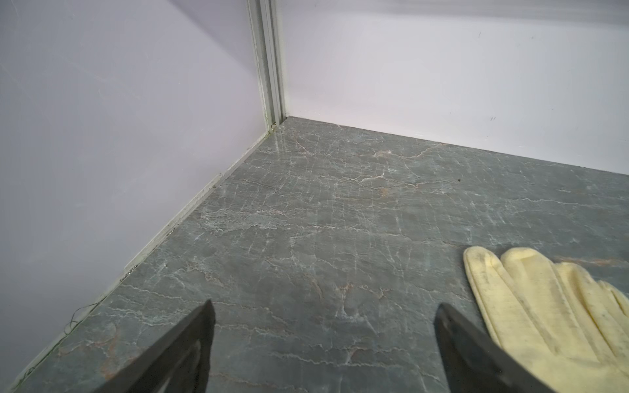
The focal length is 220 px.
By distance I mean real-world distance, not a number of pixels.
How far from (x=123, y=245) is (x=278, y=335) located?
20.2cm

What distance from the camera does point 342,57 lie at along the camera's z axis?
39.0 cm

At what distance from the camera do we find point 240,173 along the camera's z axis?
1.094 feet

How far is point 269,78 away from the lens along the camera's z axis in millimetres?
433

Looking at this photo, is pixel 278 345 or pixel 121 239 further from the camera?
pixel 121 239

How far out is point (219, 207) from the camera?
28.2cm

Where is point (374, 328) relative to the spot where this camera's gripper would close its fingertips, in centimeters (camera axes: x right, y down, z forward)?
(4.7, 5.4, 9.0)

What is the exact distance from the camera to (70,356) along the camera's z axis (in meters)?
0.172

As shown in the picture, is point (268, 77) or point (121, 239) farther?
point (268, 77)

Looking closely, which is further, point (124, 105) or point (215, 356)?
point (124, 105)

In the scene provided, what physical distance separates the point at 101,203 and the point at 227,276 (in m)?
0.144

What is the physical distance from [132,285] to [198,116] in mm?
207

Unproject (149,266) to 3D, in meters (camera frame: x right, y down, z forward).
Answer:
(-0.174, 0.070, 0.226)

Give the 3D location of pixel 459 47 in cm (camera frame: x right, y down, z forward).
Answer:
(21.1, -20.6, 33.3)

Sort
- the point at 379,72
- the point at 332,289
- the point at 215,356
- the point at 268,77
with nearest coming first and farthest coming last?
the point at 215,356
the point at 332,289
the point at 379,72
the point at 268,77

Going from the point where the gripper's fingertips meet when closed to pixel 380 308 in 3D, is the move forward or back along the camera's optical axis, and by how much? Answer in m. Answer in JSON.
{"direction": "forward", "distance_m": 0.101}

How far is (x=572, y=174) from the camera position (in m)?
0.328

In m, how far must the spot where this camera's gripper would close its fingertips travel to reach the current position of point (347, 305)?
0.115

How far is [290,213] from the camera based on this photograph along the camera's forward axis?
27.5 cm

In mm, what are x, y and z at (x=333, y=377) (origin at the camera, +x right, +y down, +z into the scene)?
(10, 126, 161)

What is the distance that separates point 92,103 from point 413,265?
333 mm

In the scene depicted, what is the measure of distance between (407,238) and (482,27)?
1.007 feet

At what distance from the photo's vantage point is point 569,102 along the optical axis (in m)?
0.319

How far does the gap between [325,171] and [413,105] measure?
0.670 feet

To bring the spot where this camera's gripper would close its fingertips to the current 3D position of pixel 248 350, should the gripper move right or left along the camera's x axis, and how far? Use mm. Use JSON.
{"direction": "left", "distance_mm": 54}

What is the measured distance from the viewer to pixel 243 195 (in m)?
0.297

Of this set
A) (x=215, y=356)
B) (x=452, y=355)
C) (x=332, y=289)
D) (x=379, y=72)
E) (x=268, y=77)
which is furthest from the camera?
(x=268, y=77)
